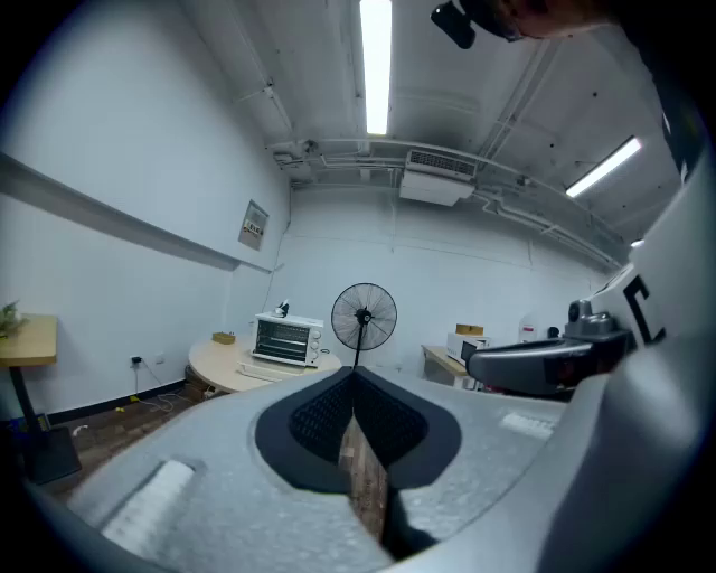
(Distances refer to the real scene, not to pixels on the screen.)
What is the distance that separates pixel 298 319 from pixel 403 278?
1.741m

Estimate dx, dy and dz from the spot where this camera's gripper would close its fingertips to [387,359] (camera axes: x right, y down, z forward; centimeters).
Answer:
(45.9, 103.4, 214.1)

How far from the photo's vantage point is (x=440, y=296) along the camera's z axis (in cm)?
232.4

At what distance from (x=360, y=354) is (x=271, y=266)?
1869 millimetres

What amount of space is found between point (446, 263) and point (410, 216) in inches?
36.87

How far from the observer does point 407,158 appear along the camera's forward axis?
5.776 ft

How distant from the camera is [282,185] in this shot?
240.1cm

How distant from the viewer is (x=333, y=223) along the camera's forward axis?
2634 mm

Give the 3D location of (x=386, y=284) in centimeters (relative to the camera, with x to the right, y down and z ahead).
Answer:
(46.0, 2.8, 241.2)

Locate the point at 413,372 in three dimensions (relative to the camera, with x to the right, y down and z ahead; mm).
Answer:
(844, 1283, 2202)

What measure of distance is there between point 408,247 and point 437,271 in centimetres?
56.2

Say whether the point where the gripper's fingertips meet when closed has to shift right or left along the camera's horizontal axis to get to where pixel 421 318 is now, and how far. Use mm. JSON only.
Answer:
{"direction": "right", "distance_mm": 941}

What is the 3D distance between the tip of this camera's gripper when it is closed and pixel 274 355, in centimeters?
105.1

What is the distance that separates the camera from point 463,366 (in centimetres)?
127.3

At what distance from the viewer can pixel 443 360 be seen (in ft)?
4.721

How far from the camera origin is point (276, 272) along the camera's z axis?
101.00 inches

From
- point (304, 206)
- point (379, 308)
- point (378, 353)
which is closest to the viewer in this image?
point (379, 308)

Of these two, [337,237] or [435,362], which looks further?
[337,237]

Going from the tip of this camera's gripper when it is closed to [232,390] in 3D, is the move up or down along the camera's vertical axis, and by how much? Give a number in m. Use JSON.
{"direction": "down", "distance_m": 0.387}

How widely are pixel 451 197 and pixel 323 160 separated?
1.911m

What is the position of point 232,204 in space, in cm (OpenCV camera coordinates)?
(-135.1, -87.0, 154.2)

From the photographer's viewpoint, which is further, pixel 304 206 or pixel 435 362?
pixel 304 206

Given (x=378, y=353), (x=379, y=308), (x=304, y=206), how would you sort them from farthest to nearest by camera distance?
(x=304, y=206) → (x=378, y=353) → (x=379, y=308)

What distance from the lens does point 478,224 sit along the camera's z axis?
2.422 metres

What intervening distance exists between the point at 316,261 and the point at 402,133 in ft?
7.208

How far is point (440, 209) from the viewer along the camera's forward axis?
250.7 cm
